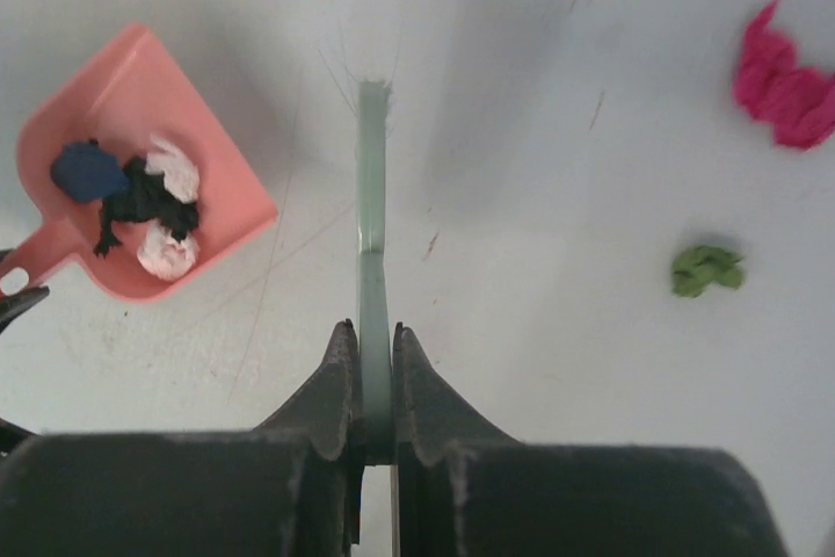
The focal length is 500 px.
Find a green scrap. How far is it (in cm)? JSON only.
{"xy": [706, 268], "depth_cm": 30.8}
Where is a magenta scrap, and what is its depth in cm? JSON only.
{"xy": [794, 91], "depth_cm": 29.5}
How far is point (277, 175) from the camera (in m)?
0.367
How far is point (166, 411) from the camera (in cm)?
40.5
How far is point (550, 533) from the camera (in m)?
0.030
